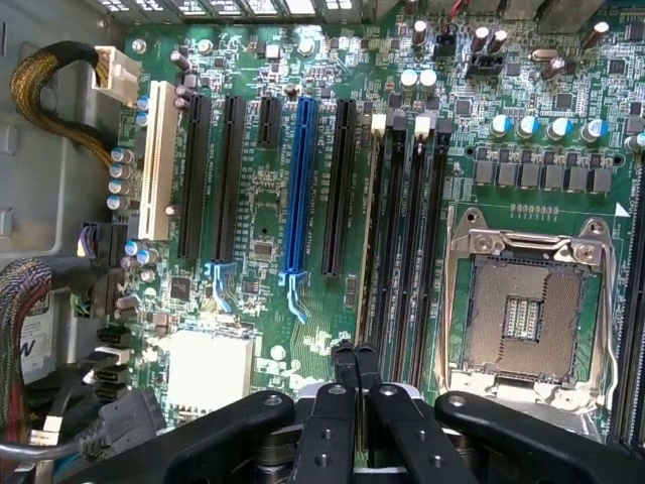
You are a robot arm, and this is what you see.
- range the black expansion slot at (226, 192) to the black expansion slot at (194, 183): 2 cm
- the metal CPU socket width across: 5 cm
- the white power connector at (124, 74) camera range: 21 cm
